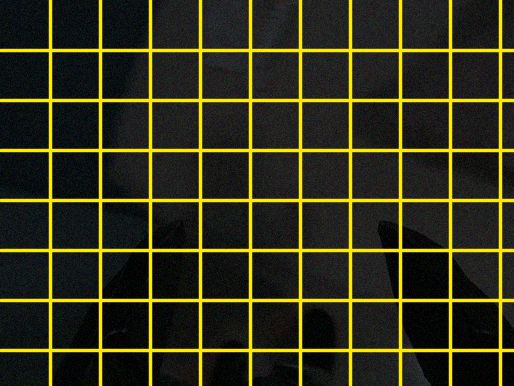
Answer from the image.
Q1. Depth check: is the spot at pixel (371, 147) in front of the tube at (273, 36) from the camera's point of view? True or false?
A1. True

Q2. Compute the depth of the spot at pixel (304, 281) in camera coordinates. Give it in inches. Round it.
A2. 9 inches

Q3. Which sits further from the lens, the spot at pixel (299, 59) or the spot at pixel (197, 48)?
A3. The spot at pixel (197, 48)

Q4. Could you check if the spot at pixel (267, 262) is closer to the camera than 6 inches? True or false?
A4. False

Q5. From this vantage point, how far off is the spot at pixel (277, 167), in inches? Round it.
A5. 10 inches

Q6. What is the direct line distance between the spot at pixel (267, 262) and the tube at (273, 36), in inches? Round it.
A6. 8 inches

